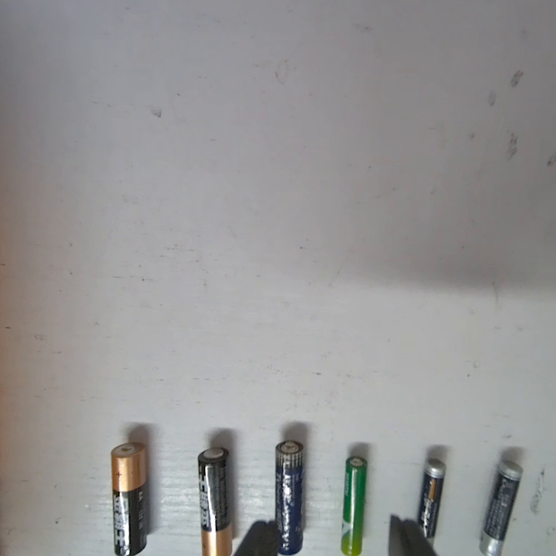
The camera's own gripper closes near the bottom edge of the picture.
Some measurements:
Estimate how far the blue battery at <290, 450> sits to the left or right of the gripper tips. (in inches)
Compared with the fingertips, the blue battery at <290, 450> sits off to the side by 0.7 in to the left.

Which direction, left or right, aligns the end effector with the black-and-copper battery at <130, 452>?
To line up with the black-and-copper battery at <130, 452>, the gripper must shift left.

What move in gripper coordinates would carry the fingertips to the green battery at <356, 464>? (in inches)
Using the gripper's own axes, the move from the fingertips to the green battery at <356, 464> is 0.5 in to the right, 1.6 in down and 2.5 in forward.

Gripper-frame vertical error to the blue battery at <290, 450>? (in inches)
In gripper coordinates, the vertical correction needed to align with the blue battery at <290, 450> is 1.3 in down.

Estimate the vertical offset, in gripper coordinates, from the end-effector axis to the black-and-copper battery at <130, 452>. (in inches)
In the gripper's own frame, the vertical correction needed to align with the black-and-copper battery at <130, 452> is 1.4 in down.

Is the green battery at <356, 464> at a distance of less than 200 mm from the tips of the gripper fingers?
yes

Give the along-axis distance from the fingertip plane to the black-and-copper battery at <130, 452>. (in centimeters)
Along where the gripper points, the separation between its tips and the black-and-copper battery at <130, 452> is 6.6 cm.

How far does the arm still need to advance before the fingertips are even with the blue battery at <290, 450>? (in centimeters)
Along the gripper's pointing direction, the blue battery at <290, 450> lies ahead of the fingertips by 6.5 cm.

